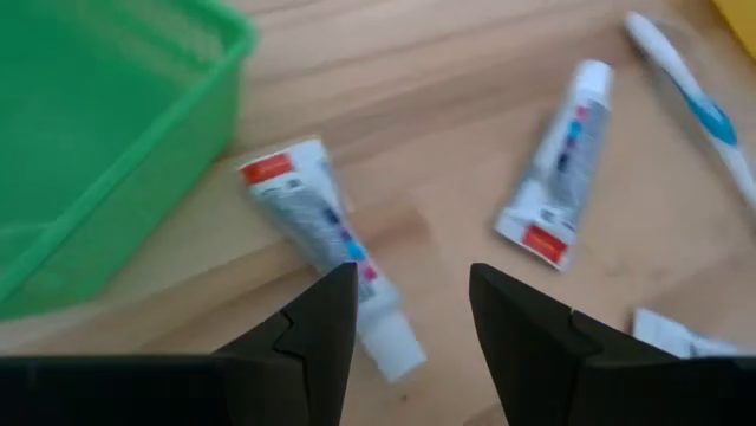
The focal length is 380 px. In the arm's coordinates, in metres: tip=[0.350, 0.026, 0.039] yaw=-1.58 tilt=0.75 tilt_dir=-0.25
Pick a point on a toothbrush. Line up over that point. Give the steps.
Toothbrush: at (652, 40)
Spot straight below the gripper: (386, 303)
Error right in the image ≈ 0.150 m
Error up in the image ≈ 0.146 m
Image right, in the arm's axes = (cos(yaw), sin(yaw)) = (cos(-1.58), sin(-1.58)) = (-0.009, -1.000)
Image up, in the arm's axes = (-sin(yaw), cos(yaw)) = (1.000, -0.009)
Move = error right × image right + error up × image up = 0.150 × (-0.009, -1.000) + 0.146 × (1.000, -0.009) = (0.145, -0.151) m
Goal = tip + move = (0.350, 0.026) + (0.145, -0.151) = (0.495, -0.125) m
Distance to move = √(0.145² + (-0.151)²) = 0.209 m
Lined up already (within 0.02 m)? 0.209 ≥ 0.02, so no
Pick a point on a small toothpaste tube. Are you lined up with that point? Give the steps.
Small toothpaste tube: at (539, 220)
Spot straight below the gripper: (386, 303)
Error right in the image ≈ 0.067 m
Error up in the image ≈ 0.037 m
Image right, in the arm's axes = (cos(yaw), sin(yaw)) = (cos(-1.58), sin(-1.58)) = (-0.009, -1.000)
Image up, in the arm's axes = (-sin(yaw), cos(yaw)) = (1.000, -0.009)
Move = error right × image right + error up × image up = 0.067 × (-0.009, -1.000) + 0.037 × (1.000, -0.009) = (0.036, -0.067) m
Goal = tip + move = (0.350, 0.026) + (0.036, -0.067) = (0.386, -0.041) m
Distance to move = √(0.036² + (-0.067)²) = 0.076 m
Lined up (within 0.02 m)? 0.076 ≥ 0.02, so no
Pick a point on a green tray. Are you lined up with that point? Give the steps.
Green tray: at (119, 69)
Spot straight below the gripper: (386, 303)
Error right in the image ≈ -0.115 m
Error up in the image ≈ 0.095 m
Image right, in the arm's axes = (cos(yaw), sin(yaw)) = (cos(-1.58), sin(-1.58)) = (-0.009, -1.000)
Image up, in the arm's axes = (-sin(yaw), cos(yaw)) = (1.000, -0.009)
Move = error right × image right + error up × image up = -0.115 × (-0.009, -1.000) + 0.095 × (1.000, -0.009) = (0.096, 0.114) m
Goal = tip + move = (0.350, 0.026) + (0.096, 0.114) = (0.446, 0.140) m
Distance to move = √(0.096² + 0.114²) = 0.149 m
Lined up (within 0.02 m)? 0.149 ≥ 0.02, so no
